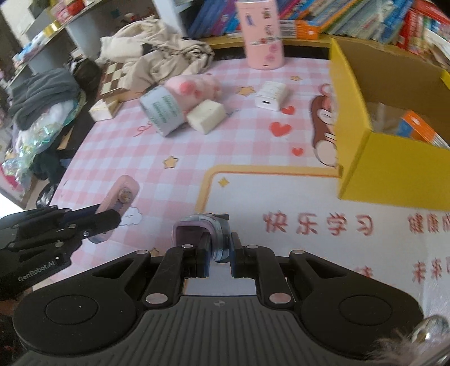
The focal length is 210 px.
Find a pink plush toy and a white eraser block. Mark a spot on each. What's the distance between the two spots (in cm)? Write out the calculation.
Pink plush toy: at (189, 90), depth ≈ 31.3 cm
White eraser block: at (208, 113), depth ≈ 32.4 cm
Difference in the image plane ≈ 4.8 cm
Depth difference = 32.4 - 31.3 = 1.1 cm
Distance = sqrt(difference in the image plane^2 + depth difference^2) = sqrt(4.8^2 + 1.1^2) = 4.9 cm
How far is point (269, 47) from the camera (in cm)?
35.8
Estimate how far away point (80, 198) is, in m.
0.347
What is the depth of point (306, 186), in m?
0.251
